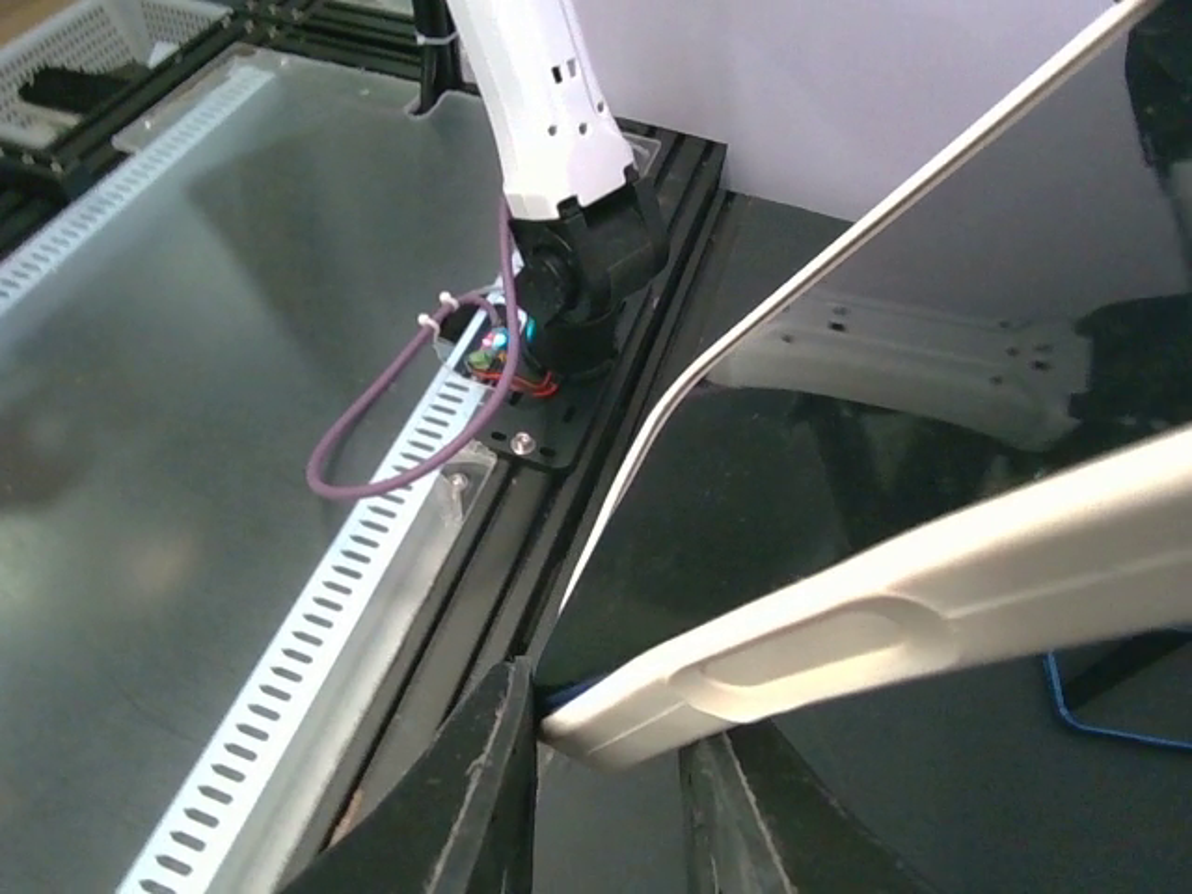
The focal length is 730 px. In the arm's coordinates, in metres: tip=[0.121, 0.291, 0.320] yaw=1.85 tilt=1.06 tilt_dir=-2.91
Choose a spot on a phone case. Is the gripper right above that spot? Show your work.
Phone case: pixel (876, 596)
Going straight down, the gripper lands at: (552, 885)
Offset right in the image ≈ 0.012 m
Offset up in the image ≈ -0.008 m (measured in the arm's xy plane; from this camera angle, the point appears above the landing spot)
Image right, in the arm's axes = (cos(yaw), sin(yaw)) = (cos(1.85), sin(1.85)) = (-0.276, 0.961)
Image up, in the arm's axes = (-sin(yaw), cos(yaw)) = (-0.961, -0.276)
Move = offset right * image right + offset up * image up = 0.012 * (-0.276, 0.961) + (-0.008) * (-0.961, -0.276) = (0.004, 0.014) m
Goal = tip + move = (0.121, 0.291) + (0.004, 0.014) = (0.125, 0.305) m
Distance to move = sqrt(0.004^2 + 0.014^2) = 0.015 m
Lined up (within 0.02 m)? 0.015 < 0.02, so yes
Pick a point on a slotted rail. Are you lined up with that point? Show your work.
Slotted rail: pixel (317, 634)
Going straight down, the gripper lands at: (552, 885)
Offset right in the image ≈ -0.141 m
Offset up in the image ≈ 0.125 m
Image right, in the arm's axes = (cos(yaw), sin(yaw)) = (cos(1.85), sin(1.85)) = (-0.276, 0.961)
Image up, in the arm's axes = (-sin(yaw), cos(yaw)) = (-0.961, -0.276)
Move = offset right * image right + offset up * image up = -0.141 * (-0.276, 0.961) + 0.125 * (-0.961, -0.276) = (-0.081, -0.170) m
Goal = tip + move = (0.121, 0.291) + (-0.081, -0.170) = (0.040, 0.121) m
Distance to move = sqrt((-0.081)^2 + (-0.170)^2) = 0.188 m
Lined up (within 0.02 m)? 0.188 >= 0.02, so no
